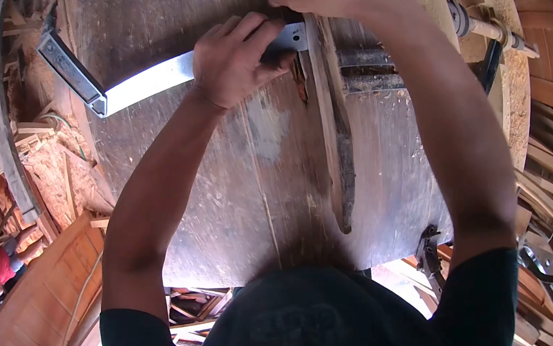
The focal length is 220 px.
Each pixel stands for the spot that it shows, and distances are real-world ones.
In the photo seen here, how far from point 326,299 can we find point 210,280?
269mm

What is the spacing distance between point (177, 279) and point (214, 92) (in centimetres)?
39.9

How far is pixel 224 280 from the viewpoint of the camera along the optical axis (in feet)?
1.34

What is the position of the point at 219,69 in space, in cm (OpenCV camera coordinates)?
(-6.0, -11.2, 21.6)

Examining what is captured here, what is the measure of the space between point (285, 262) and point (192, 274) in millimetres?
196

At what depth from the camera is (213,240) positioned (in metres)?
0.37

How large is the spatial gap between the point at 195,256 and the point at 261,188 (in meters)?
0.20

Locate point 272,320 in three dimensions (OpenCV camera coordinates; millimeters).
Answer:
(-2, 180, 230)

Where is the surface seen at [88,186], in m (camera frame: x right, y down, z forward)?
(-1.556, 0.103, 1.360)

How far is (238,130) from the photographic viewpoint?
30.5cm

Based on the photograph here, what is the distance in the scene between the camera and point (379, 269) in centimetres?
164.0

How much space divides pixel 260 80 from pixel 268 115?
0.06 m

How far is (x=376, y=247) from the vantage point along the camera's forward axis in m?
0.37

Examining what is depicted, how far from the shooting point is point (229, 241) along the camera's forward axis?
1.202ft

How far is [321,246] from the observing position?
1.218 feet

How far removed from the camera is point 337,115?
0.21 meters

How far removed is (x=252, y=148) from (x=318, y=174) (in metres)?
0.10

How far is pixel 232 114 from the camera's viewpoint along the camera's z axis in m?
0.30
